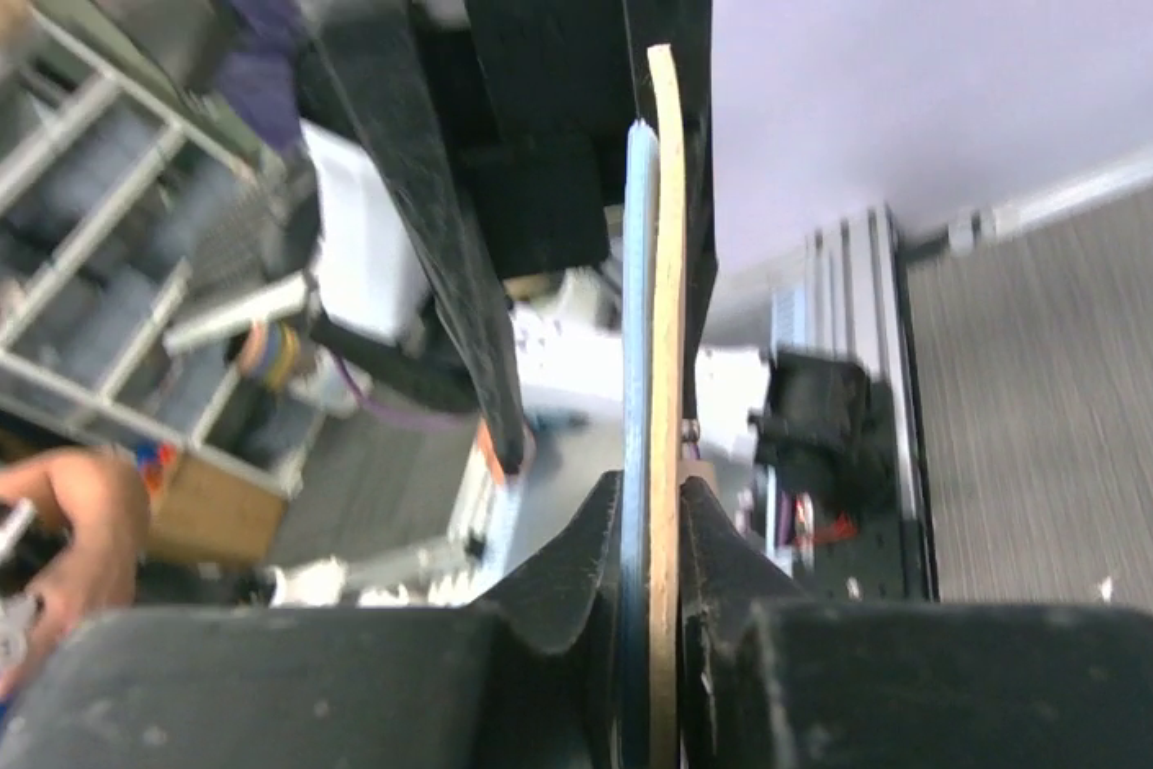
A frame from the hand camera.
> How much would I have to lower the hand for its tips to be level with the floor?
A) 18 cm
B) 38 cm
B) 38 cm
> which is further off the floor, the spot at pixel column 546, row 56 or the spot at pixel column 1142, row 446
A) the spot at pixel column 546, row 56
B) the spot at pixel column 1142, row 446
A) the spot at pixel column 546, row 56
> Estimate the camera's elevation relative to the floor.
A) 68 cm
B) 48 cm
B) 48 cm
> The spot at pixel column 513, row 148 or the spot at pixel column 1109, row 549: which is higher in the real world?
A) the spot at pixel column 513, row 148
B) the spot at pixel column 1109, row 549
A) the spot at pixel column 513, row 148
